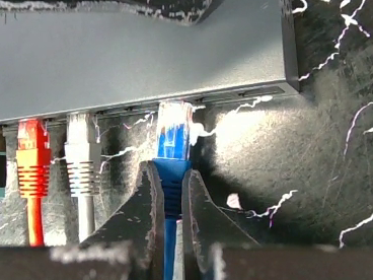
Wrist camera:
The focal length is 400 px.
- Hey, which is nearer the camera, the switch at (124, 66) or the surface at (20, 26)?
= switch at (124, 66)
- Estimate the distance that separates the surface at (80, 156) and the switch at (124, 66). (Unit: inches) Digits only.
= 1.7
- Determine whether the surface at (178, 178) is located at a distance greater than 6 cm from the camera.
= Yes.
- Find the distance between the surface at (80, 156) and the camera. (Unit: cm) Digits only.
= 16.2
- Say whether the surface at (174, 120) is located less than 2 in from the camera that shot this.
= No.
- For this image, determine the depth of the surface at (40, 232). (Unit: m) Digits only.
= 0.178
